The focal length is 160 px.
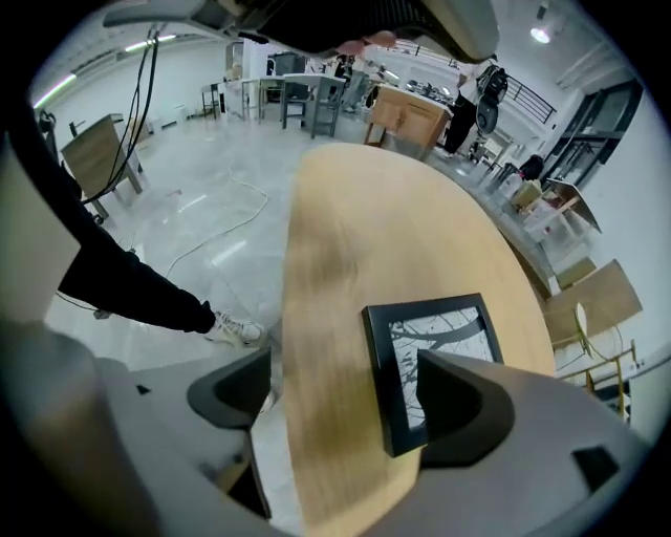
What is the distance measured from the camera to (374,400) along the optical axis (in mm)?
93

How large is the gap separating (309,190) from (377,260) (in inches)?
5.61

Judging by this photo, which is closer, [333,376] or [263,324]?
[333,376]

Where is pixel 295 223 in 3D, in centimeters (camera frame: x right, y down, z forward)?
(-5.0, -5.4, 17.0)

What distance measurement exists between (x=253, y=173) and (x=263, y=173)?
80 mm

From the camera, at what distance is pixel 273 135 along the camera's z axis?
1501 mm

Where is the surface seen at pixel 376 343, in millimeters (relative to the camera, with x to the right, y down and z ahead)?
(27, 52, 108)

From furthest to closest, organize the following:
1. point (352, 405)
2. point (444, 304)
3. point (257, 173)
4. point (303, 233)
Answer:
point (257, 173) → point (303, 233) → point (444, 304) → point (352, 405)

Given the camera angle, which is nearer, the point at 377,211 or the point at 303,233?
the point at 303,233

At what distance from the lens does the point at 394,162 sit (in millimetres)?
357

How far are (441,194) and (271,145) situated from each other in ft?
5.91

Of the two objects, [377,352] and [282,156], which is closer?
[377,352]

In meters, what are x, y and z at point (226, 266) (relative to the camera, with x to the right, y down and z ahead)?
(-0.485, -0.021, 0.597)

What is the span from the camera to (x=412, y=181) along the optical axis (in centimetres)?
30.6

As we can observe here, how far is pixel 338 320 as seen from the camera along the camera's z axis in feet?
0.40

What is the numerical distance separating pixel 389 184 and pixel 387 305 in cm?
25.2

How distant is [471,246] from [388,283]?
203 mm

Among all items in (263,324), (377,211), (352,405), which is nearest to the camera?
(352,405)

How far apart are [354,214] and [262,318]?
512 mm

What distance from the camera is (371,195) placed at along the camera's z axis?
233 mm

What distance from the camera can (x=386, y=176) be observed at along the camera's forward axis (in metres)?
0.29

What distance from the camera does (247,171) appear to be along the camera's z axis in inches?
38.92

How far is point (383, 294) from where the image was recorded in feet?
0.47
